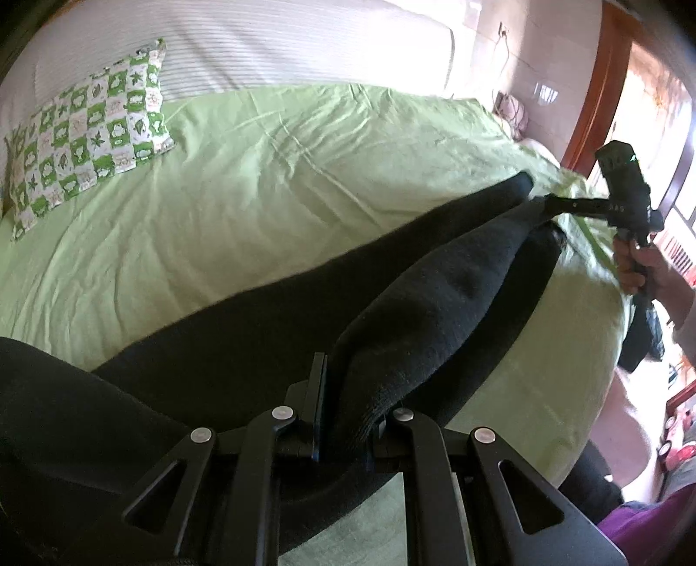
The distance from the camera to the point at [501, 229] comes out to 7.3 inches.
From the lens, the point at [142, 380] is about 5.1 inches away.
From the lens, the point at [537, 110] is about 40.9 inches away.
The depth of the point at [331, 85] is 17.7 inches.
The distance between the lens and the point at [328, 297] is 7.4 inches.
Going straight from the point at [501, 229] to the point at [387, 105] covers 17.6 inches.
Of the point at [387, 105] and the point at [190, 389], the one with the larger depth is the point at [387, 105].
